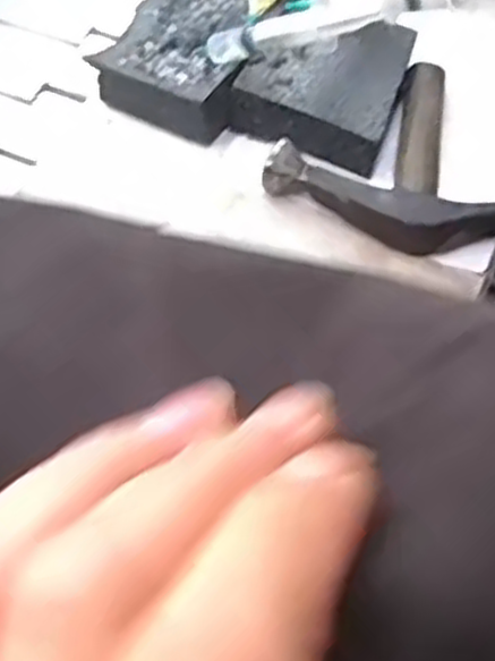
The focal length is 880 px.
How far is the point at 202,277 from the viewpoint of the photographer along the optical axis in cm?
23.1

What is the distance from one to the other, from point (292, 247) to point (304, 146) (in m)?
0.07

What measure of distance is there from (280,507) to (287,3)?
0.45m

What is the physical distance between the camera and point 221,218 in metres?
0.47

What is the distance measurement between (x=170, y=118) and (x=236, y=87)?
0.04 m

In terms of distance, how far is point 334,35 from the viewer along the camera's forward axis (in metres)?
0.43

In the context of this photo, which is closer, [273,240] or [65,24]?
[273,240]

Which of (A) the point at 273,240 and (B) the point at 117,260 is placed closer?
(B) the point at 117,260

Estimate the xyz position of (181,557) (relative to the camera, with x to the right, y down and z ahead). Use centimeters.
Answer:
(-0.9, 3.0, 12.2)

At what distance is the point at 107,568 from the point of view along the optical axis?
0.386ft

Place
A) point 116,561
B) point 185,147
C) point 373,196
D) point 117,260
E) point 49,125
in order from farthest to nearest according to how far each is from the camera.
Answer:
point 49,125 → point 185,147 → point 373,196 → point 117,260 → point 116,561

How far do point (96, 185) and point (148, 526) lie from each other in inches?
15.75

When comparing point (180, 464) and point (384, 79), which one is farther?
point (384, 79)

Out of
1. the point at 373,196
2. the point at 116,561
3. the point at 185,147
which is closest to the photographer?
the point at 116,561

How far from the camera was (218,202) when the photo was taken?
48.2 centimetres

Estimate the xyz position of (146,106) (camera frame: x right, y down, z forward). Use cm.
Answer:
(-5.7, -12.7, 49.1)

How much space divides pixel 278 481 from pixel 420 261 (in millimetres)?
342

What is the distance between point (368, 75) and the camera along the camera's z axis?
0.49 metres

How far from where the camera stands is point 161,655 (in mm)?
105

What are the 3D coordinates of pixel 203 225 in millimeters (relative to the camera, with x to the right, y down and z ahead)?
(-24, -57, 475)

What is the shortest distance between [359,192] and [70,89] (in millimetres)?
250

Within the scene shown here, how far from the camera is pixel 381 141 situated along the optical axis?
1.528 feet

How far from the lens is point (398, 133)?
48.5 centimetres
